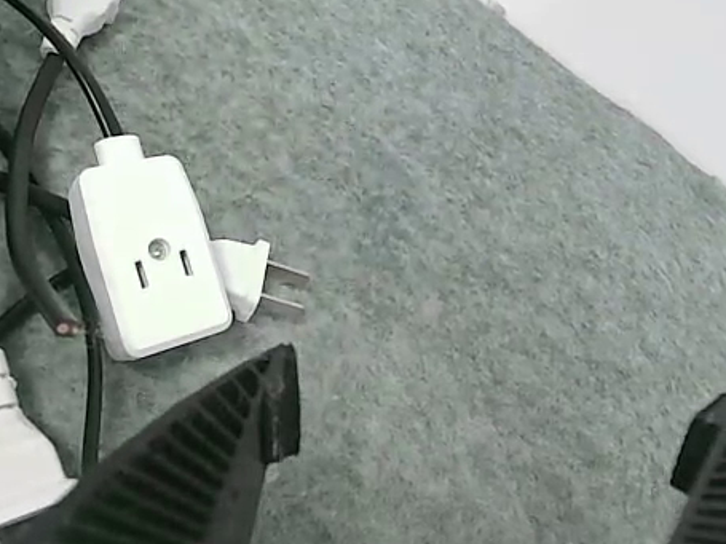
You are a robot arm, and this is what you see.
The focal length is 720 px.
<question>Out of the spot at (631, 83) and the spot at (18, 243), which one is the farther away? Answer in JSON.</question>
<answer>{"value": "spot at (631, 83)"}</answer>
<question>Hey, which is nearer the camera, the spot at (466, 508) or the spot at (233, 165)? Answer in JSON.</question>
<answer>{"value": "spot at (466, 508)"}</answer>
<question>For this image, determine the depth of the spot at (412, 377). I need it in meters. Answer in JSON.</question>
<answer>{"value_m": 0.24}</answer>
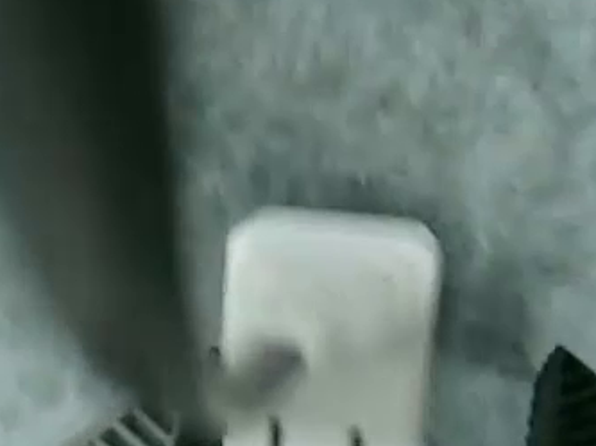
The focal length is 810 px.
<question>Out of the spot at (0, 237) and the spot at (557, 113), which one is the farther away? Answer in JSON.</question>
<answer>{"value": "spot at (0, 237)"}</answer>
<question>Hey, which is nearer the camera, the spot at (11, 165) or the white outlet socket located at (330, 385)? Answer in JSON.</question>
<answer>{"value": "white outlet socket located at (330, 385)"}</answer>
<question>For this image, determine the depth of the spot at (224, 70). I need it in meters. Answer in JSON.</question>
<answer>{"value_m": 0.13}</answer>
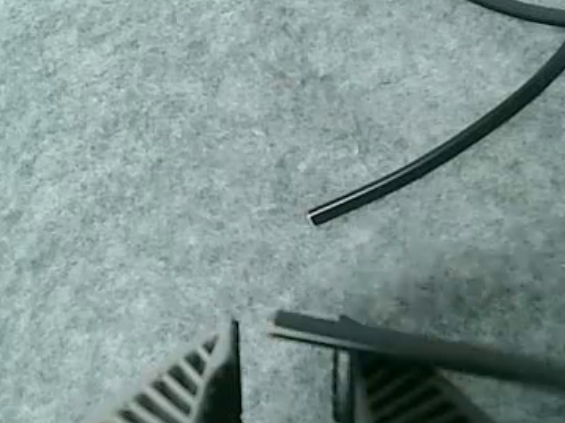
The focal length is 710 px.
<question>Hey, which is nearer the camera, the spot at (368, 205) or the spot at (59, 134)? Answer in JSON.</question>
<answer>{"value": "spot at (368, 205)"}</answer>
<question>For this image, determine the depth of the spot at (311, 262). I need it in meters. Answer in JSON.</question>
<answer>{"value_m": 0.17}</answer>
